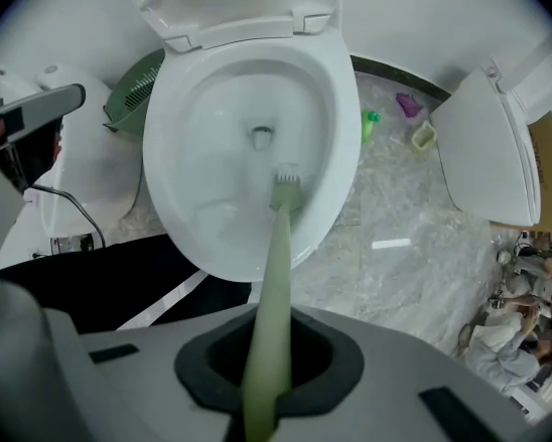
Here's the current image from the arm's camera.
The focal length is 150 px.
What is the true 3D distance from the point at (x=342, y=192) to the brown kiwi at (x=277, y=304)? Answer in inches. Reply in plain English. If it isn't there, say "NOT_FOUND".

NOT_FOUND

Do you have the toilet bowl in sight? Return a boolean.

True

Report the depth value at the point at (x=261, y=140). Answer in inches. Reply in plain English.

Approximately 18.3in.

